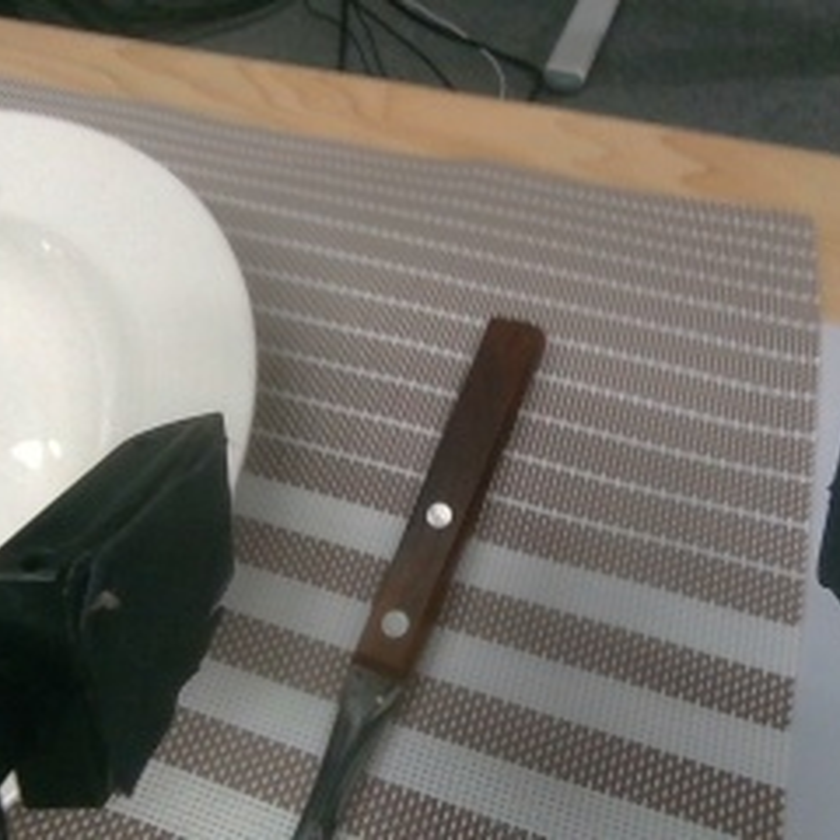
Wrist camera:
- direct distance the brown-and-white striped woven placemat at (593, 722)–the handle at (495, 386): 83 mm.
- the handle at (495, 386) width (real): 13 mm.
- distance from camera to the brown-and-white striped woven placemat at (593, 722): 160 mm.
